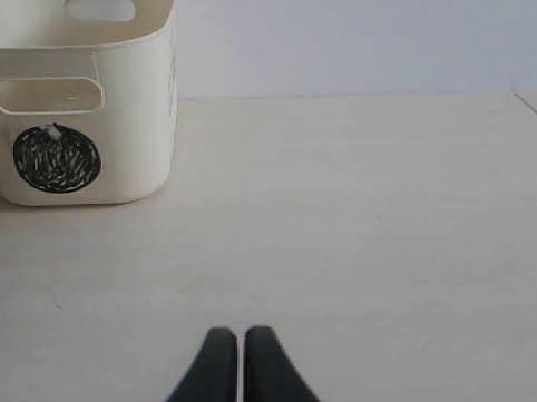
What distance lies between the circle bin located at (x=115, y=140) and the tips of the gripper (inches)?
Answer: 13.6 in.
